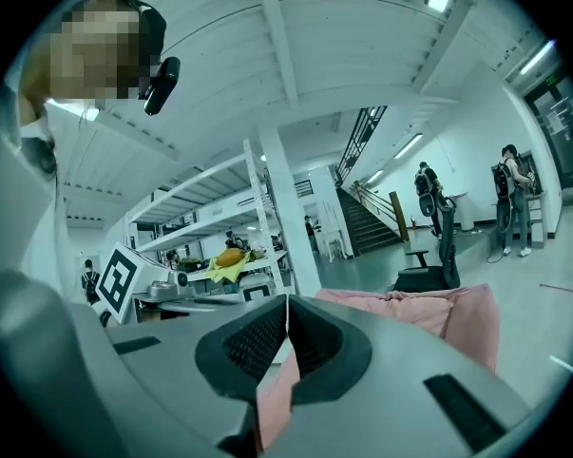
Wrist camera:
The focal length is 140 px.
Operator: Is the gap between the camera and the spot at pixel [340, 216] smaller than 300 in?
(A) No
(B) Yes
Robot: B
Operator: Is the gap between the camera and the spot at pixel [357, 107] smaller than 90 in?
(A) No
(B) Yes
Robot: B
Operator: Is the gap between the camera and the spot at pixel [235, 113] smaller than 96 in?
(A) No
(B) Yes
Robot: B
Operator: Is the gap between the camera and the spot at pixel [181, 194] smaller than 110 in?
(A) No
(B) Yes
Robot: B
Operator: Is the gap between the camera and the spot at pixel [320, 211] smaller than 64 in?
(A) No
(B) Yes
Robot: A
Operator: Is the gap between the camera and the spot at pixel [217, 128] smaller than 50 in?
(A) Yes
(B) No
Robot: B
